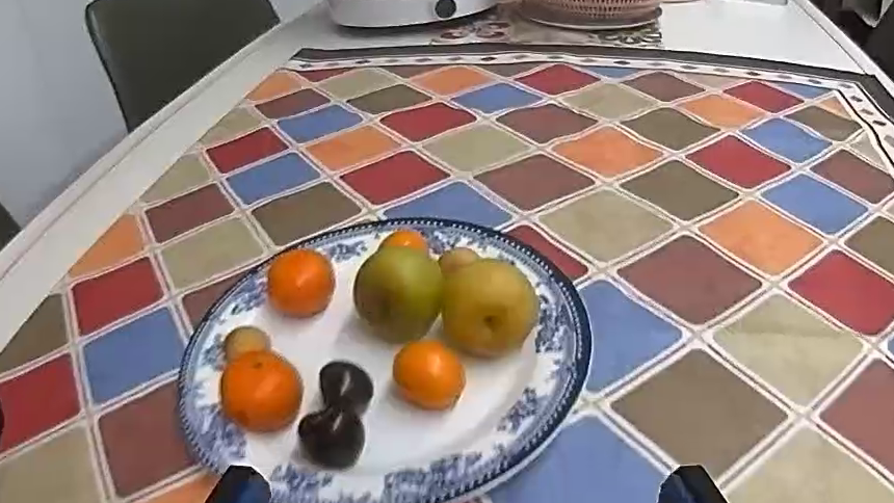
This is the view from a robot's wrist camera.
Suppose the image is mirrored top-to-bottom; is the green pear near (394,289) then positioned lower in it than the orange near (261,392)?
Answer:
Yes.
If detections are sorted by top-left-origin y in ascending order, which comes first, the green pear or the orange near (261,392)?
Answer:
The green pear.
